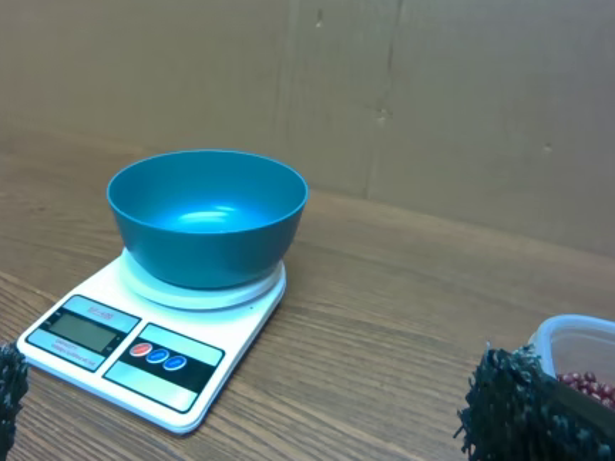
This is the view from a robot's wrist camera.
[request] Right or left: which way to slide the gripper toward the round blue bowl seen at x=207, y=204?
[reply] left
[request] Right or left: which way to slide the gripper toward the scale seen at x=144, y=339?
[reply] left
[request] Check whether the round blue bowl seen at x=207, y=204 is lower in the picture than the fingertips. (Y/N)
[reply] N
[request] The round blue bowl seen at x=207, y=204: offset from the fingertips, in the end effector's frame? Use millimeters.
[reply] left by 48 mm, down by 125 mm, forward by 354 mm
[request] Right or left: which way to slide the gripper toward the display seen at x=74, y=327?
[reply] left
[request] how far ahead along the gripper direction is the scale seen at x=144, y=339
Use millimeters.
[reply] ~193 mm
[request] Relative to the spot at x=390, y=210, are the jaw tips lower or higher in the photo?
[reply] lower
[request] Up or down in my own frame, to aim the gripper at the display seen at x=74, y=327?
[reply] down
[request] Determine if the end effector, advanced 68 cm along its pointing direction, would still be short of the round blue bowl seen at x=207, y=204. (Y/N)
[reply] N
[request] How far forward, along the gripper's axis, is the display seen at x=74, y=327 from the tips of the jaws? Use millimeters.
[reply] ~203 mm
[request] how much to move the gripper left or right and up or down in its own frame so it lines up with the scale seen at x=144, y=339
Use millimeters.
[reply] left by 80 mm, down by 160 mm
